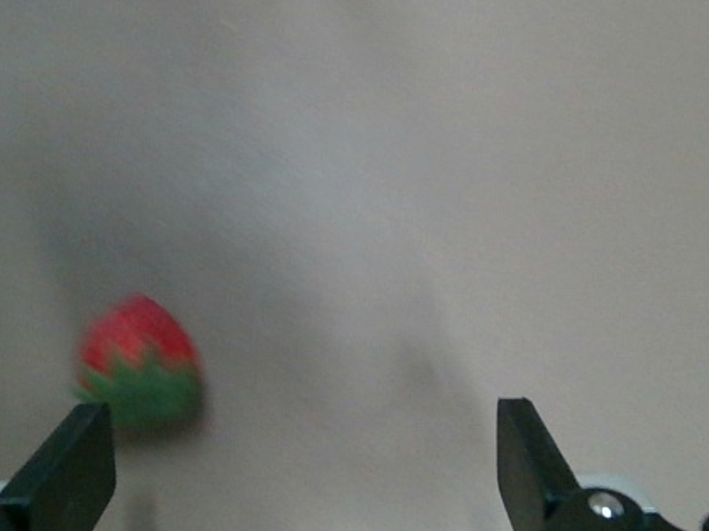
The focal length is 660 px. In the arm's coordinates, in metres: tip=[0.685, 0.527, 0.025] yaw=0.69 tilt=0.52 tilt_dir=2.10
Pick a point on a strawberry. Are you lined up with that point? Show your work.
Strawberry: pixel (139, 367)
Going straight down, the gripper lands at: (304, 422)
Error right in the picture: about -0.045 m
Error up in the picture: about 0.014 m
Picture right, in the arm's axes = (cos(yaw), sin(yaw)) = (cos(0.69), sin(0.69)) = (0.771, 0.637)
Picture up, in the arm's axes = (-sin(yaw), cos(yaw)) = (-0.637, 0.771)
Move = error right * picture right + error up * picture up = -0.045 * (0.771, 0.637) + 0.014 * (-0.637, 0.771) = (-0.044, -0.018) m
New position = tip + move = (0.685, 0.527) + (-0.044, -0.018) = (0.641, 0.509) m
Length of the move = sqrt((-0.044)^2 + (-0.018)^2) = 0.048 m
Lined up (within 0.02 m)? 0.048 >= 0.02, so no
